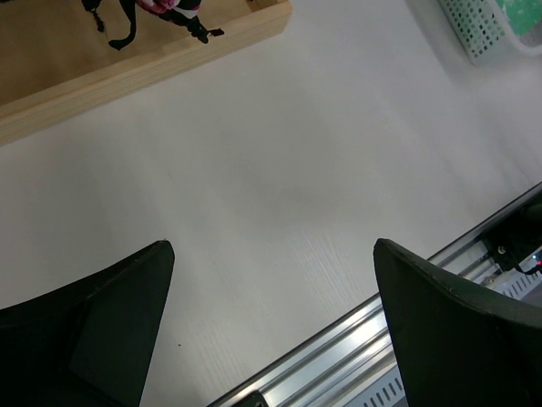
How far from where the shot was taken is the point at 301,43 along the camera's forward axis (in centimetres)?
54.6

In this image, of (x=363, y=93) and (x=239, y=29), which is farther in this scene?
(x=363, y=93)

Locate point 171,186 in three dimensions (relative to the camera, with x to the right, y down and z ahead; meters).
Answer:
(-0.127, -0.022, 0.455)

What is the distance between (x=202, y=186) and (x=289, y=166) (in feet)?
0.407

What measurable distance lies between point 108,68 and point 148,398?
386 mm

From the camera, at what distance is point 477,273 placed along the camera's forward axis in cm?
54.5

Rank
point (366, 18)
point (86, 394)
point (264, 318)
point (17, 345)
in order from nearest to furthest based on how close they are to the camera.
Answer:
1. point (17, 345)
2. point (86, 394)
3. point (264, 318)
4. point (366, 18)

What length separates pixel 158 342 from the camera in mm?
416

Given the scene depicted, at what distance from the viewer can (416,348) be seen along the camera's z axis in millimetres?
106

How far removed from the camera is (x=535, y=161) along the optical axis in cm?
62.3

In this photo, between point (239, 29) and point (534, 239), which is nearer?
point (239, 29)

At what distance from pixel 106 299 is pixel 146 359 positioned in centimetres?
4.0

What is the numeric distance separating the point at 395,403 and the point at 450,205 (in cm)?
30.1

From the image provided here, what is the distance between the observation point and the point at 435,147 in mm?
573

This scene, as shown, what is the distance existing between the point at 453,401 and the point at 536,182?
0.681m

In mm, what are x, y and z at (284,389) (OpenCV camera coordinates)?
(17, 231, 441)

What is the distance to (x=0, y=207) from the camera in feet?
1.318

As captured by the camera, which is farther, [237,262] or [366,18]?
[366,18]

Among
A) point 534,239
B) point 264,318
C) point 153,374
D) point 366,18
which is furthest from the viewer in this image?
point 366,18

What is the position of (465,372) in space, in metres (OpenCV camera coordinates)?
(0.043, 0.038, 0.079)

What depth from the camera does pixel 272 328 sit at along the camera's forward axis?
17.81 inches

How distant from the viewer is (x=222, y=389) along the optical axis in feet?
1.390

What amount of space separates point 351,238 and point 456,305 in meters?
0.429
